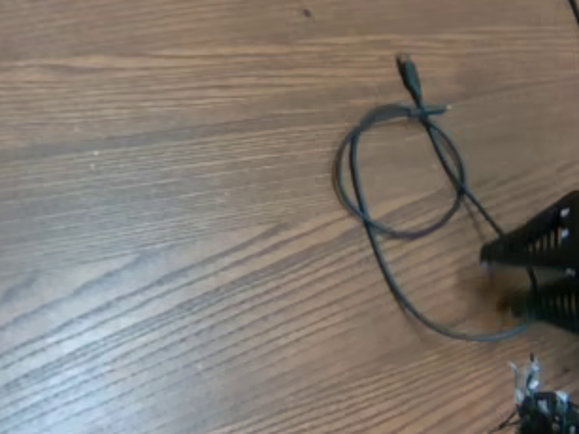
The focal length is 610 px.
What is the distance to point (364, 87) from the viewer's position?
0.55m

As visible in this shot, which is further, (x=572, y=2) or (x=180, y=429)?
(x=572, y=2)

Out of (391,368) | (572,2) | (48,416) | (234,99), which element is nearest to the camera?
(48,416)

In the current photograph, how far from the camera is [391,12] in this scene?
0.61 meters

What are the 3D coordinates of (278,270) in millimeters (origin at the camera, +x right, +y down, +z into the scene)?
(-9, 38, 437)

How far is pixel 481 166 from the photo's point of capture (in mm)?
564

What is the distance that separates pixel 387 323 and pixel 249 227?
0.12 meters

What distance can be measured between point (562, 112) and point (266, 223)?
0.37 m

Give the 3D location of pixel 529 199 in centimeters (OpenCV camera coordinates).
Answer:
(21.1, -1.7, 56.9)

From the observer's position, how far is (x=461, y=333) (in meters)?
0.48

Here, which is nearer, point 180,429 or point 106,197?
point 180,429

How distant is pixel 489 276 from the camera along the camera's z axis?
51.2cm

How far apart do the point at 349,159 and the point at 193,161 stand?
0.13 m

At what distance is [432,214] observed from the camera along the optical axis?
0.52m

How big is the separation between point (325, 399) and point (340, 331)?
0.05m

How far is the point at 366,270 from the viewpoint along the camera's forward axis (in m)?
0.47

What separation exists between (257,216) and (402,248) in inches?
4.74

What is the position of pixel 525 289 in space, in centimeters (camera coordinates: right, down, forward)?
(18.6, 5.7, 51.1)

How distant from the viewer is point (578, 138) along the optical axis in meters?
0.63

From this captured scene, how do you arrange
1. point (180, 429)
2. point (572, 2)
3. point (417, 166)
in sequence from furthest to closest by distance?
1. point (572, 2)
2. point (417, 166)
3. point (180, 429)

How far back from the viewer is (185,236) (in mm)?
419

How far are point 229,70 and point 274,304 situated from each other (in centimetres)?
19.8

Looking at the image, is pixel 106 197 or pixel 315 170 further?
pixel 315 170
